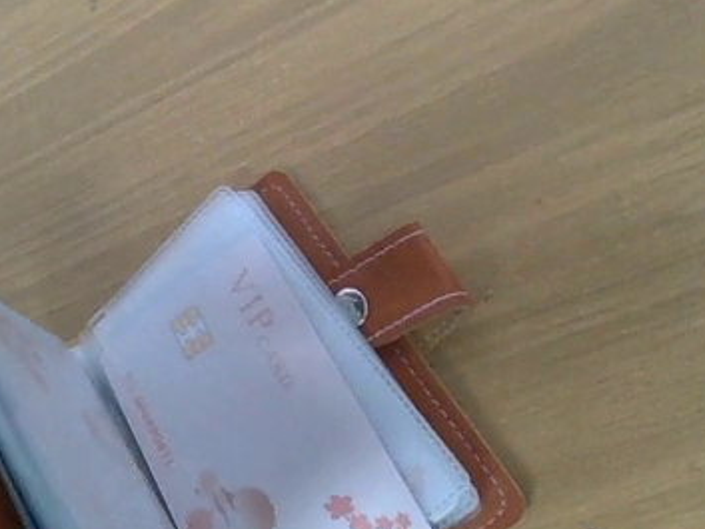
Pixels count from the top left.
Q: Which sits in front relative to the camera, the pale pink-white credit card at (268, 462) or the spot at pixel (366, 172)?
A: the pale pink-white credit card at (268, 462)
B: the spot at pixel (366, 172)
A: A
Q: Which sits in front relative to the camera, the spot at pixel (644, 366) or the spot at pixel (348, 198)?
A: the spot at pixel (644, 366)
B: the spot at pixel (348, 198)
A: A
Q: Which sits in front relative to the camera, the spot at pixel (66, 128) or the spot at pixel (20, 410)?
A: the spot at pixel (66, 128)
B: the spot at pixel (20, 410)
A: B
Q: what is distance of the spot at pixel (472, 308) to the camera
A: 0.180 m
B: 0.381 m
C: 0.085 m
A: A
Q: distance from camera to the spot at pixel (402, 446)?
A: 0.335 m
B: 0.164 m
A: B
Q: I'd like to know the distance between the pale pink-white credit card at (268, 462) and the spot at pixel (402, 446).
A: 0.047 m
B: 0.071 m
C: 0.031 m
A: C
